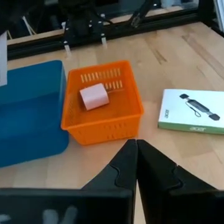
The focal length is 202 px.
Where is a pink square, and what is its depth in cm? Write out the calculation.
Position in the image: (93, 96)
Edges: (83, 100), (106, 92)
Size in pixels = sqrt((106 - 83)^2 + (100 - 92)^2) = 24 px
Physical size ≈ 4.4 cm
Distance = focal length * physical size / size in pixels = 202 * 4.4 / 24 = 37.0 cm
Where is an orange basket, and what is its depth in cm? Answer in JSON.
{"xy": [103, 110], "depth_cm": 36.2}
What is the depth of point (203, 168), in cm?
25.7
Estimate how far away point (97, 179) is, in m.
0.064
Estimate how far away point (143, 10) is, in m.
0.549
